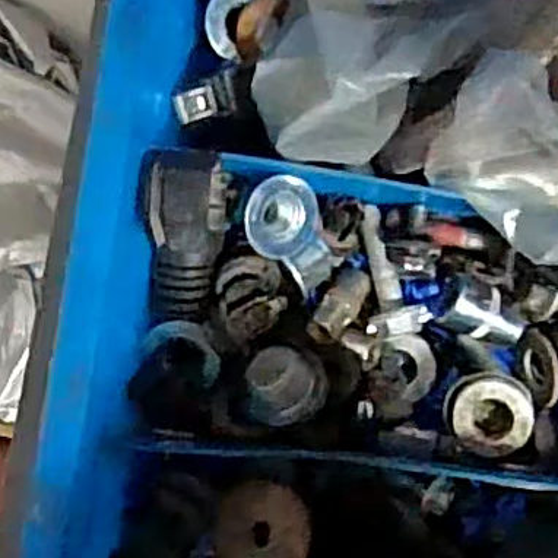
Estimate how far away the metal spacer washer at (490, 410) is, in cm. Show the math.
Edge pixels: (445, 416), (536, 416)
Physical size ≈ 2.8 cm
Size in the image = 536 − 445 = 91 px
Focal length ≈ 880 px
Depth = focal length × physical size ÷ size in the image = 880 × 2.8 ÷ 91 = 27.1 cm
